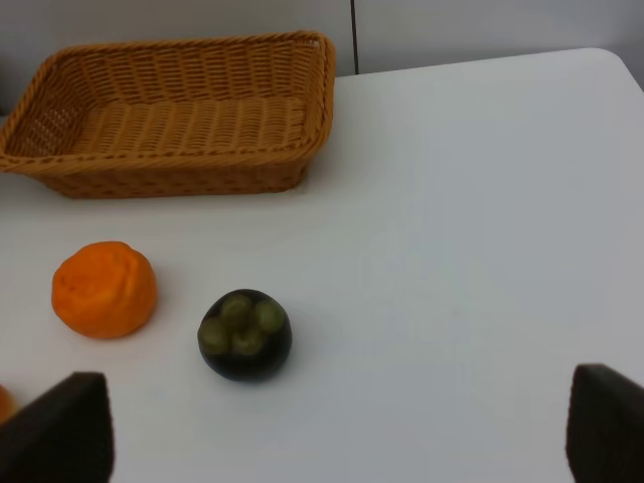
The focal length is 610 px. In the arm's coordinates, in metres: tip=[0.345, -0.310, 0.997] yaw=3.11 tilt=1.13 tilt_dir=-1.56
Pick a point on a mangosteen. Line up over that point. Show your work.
Mangosteen: at (245, 335)
Where the gripper would land: below the image
Offset right in the image ≈ -0.063 m
Offset up in the image ≈ 0.156 m
Image right, in the arm's axes = (cos(yaw), sin(yaw)) = (cos(3.11), sin(3.11)) = (-1.000, 0.032)
Image up, in the arm's axes = (-sin(yaw), cos(yaw)) = (-0.032, -1.000)
Move = offset right · image right + offset up · image up = -0.063 · (-1.000, 0.032) + 0.156 · (-0.032, -1.000) = (0.058, -0.158) m
Target = tip + move = (0.345, -0.310) + (0.058, -0.158) = (0.403, -0.468) m
Distance to move = √(0.058² + (-0.158)²) = 0.168 m
Lined up before the move (within 0.02 m)? 0.168 ≥ 0.02, so no
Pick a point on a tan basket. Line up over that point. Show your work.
Tan basket: at (171, 173)
Where the gripper would land: below the image
Offset right in the image ≈ -0.134 m
Offset up in the image ≈ 0.317 m
Image right, in the arm's axes = (cos(yaw), sin(yaw)) = (cos(3.11), sin(3.11)) = (-1.000, 0.032)
Image up, in the arm's axes = (-sin(yaw), cos(yaw)) = (-0.032, -1.000)
Move = offset right · image right + offset up · image up = -0.134 · (-1.000, 0.032) + 0.317 · (-0.032, -1.000) = (0.124, -0.321) m
Target = tip + move = (0.345, -0.310) + (0.124, -0.321) = (0.469, -0.631) m
Distance to move = √(0.124² + (-0.321)²) = 0.344 m
Lined up before the move (within 0.02 m)? 0.344 ≥ 0.02, so no
